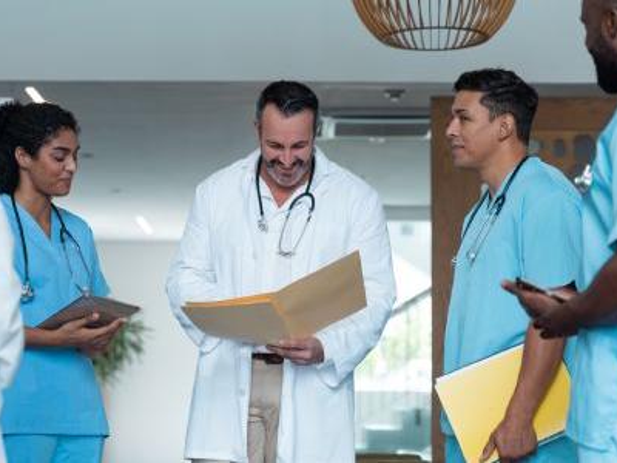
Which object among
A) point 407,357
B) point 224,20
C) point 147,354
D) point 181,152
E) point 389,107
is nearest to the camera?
point 224,20

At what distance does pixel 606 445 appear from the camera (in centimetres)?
204

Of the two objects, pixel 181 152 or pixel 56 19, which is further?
pixel 181 152

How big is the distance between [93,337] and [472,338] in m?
0.84

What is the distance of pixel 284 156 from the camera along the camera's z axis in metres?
3.18

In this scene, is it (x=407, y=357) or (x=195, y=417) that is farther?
(x=407, y=357)

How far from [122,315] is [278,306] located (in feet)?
1.63

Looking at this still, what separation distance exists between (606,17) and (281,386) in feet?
4.23

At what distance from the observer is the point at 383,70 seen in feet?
19.0

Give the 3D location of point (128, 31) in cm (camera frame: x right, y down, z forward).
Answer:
(-74, -82, 577)

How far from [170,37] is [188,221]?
2.64 meters

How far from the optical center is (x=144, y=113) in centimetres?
728

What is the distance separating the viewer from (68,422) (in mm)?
3054

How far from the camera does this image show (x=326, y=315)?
2.90m

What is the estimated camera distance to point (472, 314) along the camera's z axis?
2.79m

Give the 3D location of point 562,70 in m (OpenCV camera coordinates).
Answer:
(1.04, -0.66, 5.79)

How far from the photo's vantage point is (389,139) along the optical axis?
26.4 feet

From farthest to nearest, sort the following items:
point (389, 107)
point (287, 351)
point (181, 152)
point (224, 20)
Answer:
point (181, 152) → point (389, 107) → point (224, 20) → point (287, 351)

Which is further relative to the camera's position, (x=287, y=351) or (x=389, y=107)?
(x=389, y=107)

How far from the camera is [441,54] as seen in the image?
229 inches

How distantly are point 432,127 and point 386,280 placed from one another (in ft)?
9.20

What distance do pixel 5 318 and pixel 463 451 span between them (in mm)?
921

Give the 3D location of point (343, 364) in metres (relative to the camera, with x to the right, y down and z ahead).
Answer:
(0.08, 0.29, 3.10)
